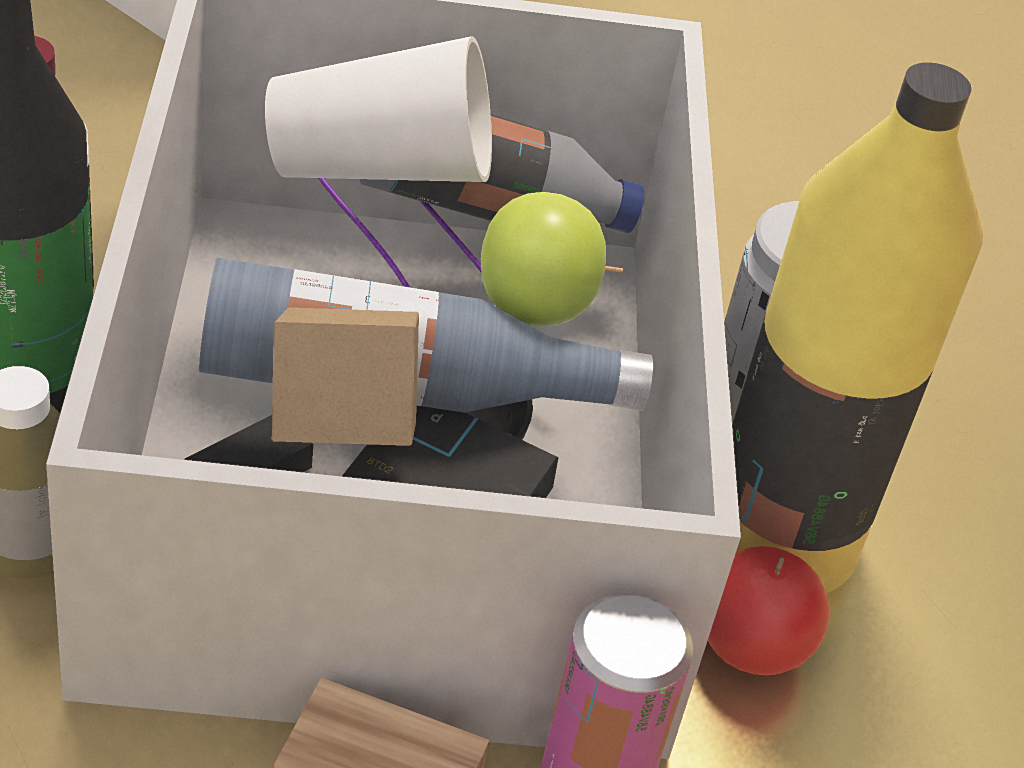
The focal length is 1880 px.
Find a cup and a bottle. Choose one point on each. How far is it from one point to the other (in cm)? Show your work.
Cup: pixel (385, 117), depth ≈ 98.4 cm
Bottle: pixel (856, 328), depth ≈ 88.6 cm
Gap in the image plane ≈ 25.5 cm
Depth gap = 98.4 − 88.6 = 9.8 cm
Straight-line distance = √(gap in the image plane² + depth gap²) = √(25.5² + 9.8²) = 27.3 cm
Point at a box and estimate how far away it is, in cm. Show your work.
Location: (345, 376)
Edges: (273, 374), (416, 378)
Size in the image = √((416 − 273)² + (378 − 374)²) = 143 px
Actual size ≈ 6.7 cm
Distance = focal length × actual size / size in the image = 1880 × 6.7 / 143 = 88.1 cm
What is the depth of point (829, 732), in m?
0.962
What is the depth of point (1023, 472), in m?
1.115
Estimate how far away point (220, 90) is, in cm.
113.6
